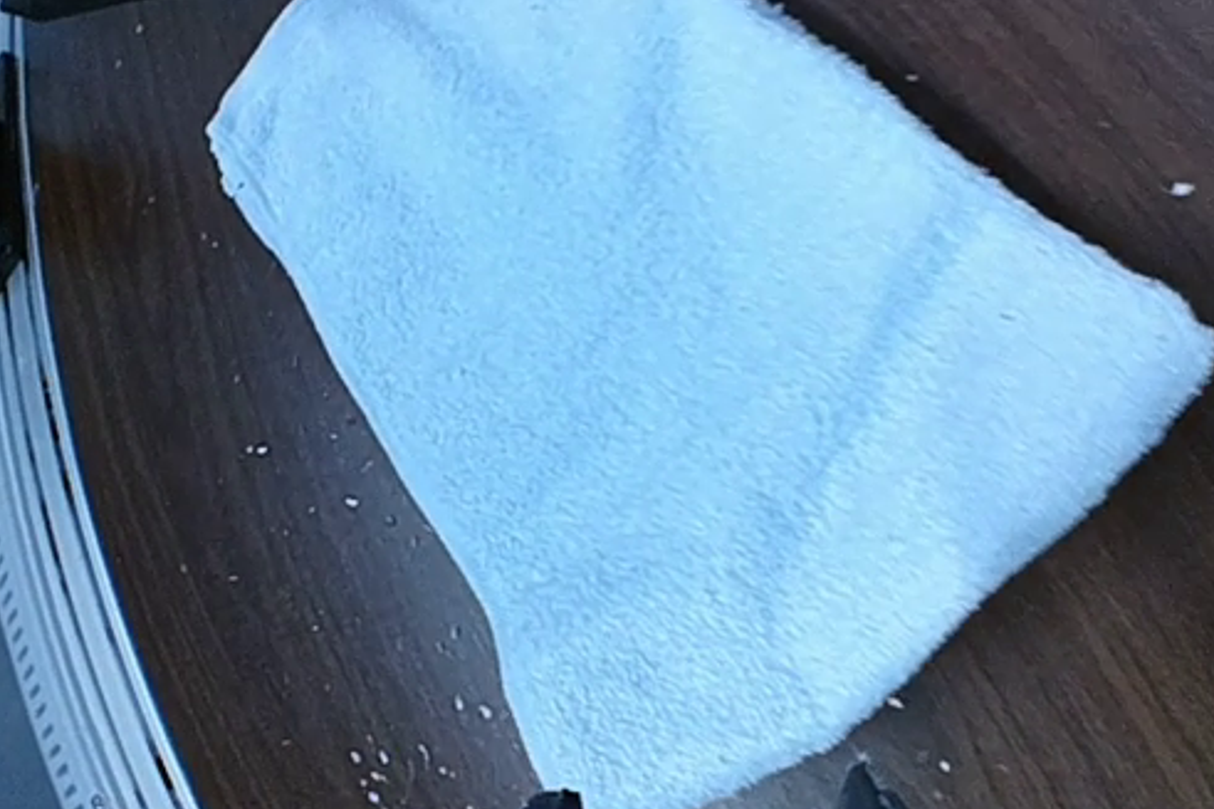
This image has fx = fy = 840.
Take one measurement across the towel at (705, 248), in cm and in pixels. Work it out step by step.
Physical size ≈ 17.0 cm
Opposite edges: (464, 572), (846, 61)
Size in the image = √((846 - 464)² + (572 - 61)²) = 638 px
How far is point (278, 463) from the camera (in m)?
0.276
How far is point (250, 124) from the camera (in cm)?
28.2
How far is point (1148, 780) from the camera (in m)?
0.174
